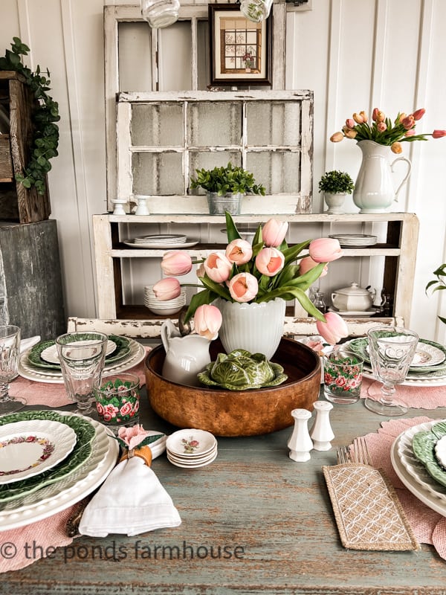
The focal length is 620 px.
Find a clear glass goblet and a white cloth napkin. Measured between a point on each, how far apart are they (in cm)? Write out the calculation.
Clear glass goblet: at (390, 364), depth ≈ 115.5 cm
White cloth napkin: at (129, 503), depth ≈ 87.0 cm
Difference in the image plane ≈ 47.6 cm
Depth difference = 115.5 - 87.0 = 28.5 cm
Straight-line distance = sqrt(difference in the image plane^2 + depth difference^2) = sqrt(47.6^2 + 28.5^2) = 55.5 cm
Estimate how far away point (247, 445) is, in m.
1.046
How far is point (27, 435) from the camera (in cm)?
101.9
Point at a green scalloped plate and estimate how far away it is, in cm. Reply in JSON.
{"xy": [49, 343], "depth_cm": 145.5}
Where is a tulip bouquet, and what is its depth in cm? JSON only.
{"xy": [254, 275], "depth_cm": 116.8}
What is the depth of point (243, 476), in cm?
96.4
